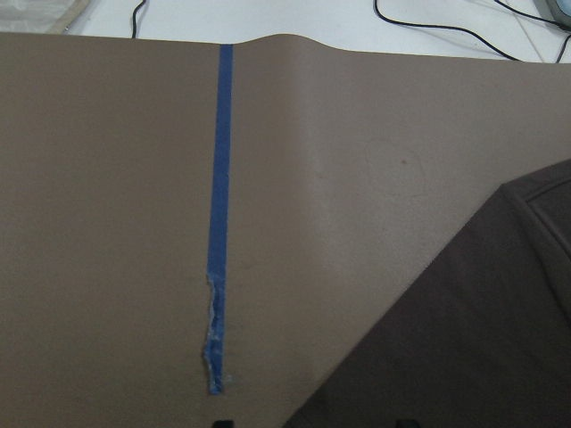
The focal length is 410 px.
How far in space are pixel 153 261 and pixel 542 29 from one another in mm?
635

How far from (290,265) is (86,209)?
12.0cm

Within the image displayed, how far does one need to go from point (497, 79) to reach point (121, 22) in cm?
41.9

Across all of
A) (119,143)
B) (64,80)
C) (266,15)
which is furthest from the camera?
(266,15)

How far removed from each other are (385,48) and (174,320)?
45.2 centimetres

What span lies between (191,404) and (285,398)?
43 mm

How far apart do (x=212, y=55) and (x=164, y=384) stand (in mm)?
238

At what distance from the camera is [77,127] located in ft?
0.874

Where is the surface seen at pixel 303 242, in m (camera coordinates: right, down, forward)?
(0.010, 0.015, 0.238)

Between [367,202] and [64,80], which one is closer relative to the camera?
[367,202]

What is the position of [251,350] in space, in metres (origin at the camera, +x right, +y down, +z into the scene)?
(-0.017, 0.066, 0.203)

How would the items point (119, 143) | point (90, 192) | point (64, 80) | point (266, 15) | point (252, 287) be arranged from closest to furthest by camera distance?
1. point (252, 287)
2. point (90, 192)
3. point (119, 143)
4. point (64, 80)
5. point (266, 15)

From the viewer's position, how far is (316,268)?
0.755 feet

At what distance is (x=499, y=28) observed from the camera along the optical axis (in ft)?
1.896

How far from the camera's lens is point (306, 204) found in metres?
0.253

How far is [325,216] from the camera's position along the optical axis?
250 mm

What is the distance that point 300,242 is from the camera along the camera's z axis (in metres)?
0.238

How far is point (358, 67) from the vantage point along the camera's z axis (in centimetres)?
32.8

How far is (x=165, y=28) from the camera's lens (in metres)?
0.500

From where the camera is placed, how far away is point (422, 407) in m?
0.197

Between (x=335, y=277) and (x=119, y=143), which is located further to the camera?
(x=119, y=143)

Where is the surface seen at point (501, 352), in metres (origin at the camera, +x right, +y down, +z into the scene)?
(0.112, 0.071, 0.215)

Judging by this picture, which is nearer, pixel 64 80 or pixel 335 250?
pixel 335 250
